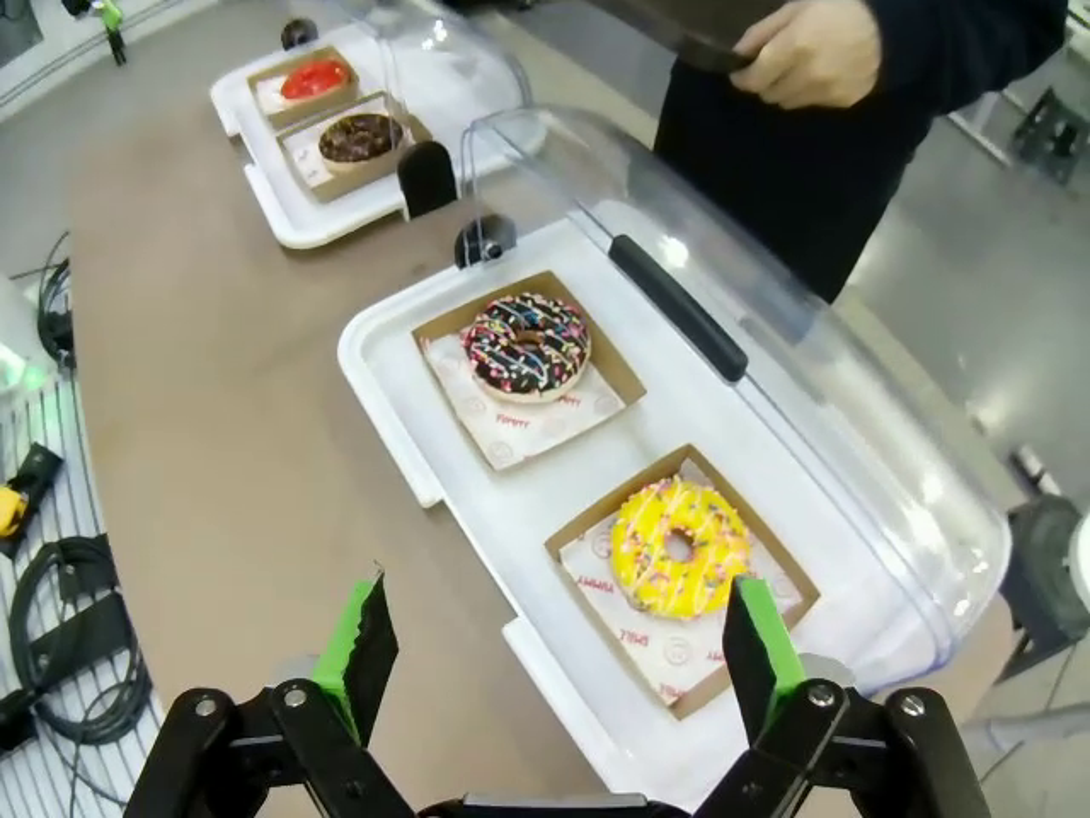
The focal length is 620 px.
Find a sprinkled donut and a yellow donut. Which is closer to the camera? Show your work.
Sprinkled donut: at (528, 345), depth ≈ 46.5 cm
Yellow donut: at (665, 587), depth ≈ 37.6 cm
Compare the depths: 37.6 < 46.5
Answer: yellow donut
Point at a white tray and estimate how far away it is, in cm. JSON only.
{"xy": [482, 75], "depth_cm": 56.4}
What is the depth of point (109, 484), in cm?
44.1
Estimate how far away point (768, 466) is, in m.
0.45
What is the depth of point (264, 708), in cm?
9.9
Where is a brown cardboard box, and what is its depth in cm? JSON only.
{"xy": [740, 503], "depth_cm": 40.8}
